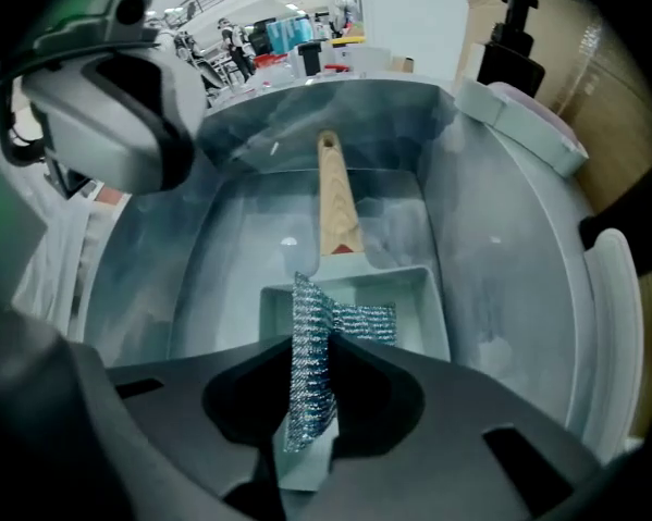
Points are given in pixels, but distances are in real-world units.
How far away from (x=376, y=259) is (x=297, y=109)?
0.21 m

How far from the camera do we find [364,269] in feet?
0.47

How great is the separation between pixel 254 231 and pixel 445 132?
10.43 inches

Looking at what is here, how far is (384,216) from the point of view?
20.7 centimetres

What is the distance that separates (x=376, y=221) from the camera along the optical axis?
0.21 metres

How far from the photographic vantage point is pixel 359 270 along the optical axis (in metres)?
0.14

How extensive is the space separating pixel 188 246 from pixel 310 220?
192mm

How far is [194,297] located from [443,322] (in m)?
0.29

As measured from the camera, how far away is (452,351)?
0.13m

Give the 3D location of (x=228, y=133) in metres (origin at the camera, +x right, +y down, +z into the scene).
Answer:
(-0.142, -0.186, 0.179)

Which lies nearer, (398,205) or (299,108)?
(299,108)

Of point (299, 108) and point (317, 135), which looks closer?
point (299, 108)

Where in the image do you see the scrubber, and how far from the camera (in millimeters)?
[306, 387], 79 millimeters

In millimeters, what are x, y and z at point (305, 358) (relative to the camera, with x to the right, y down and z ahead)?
(-12, 57, 87)

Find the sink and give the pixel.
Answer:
[486, 232]

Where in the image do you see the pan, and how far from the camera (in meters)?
(416,294), 0.160 meters

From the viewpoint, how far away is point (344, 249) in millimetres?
150

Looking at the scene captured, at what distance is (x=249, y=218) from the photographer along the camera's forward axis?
0.734ft

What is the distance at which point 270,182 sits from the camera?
0.25m

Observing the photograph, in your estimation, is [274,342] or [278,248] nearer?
[274,342]
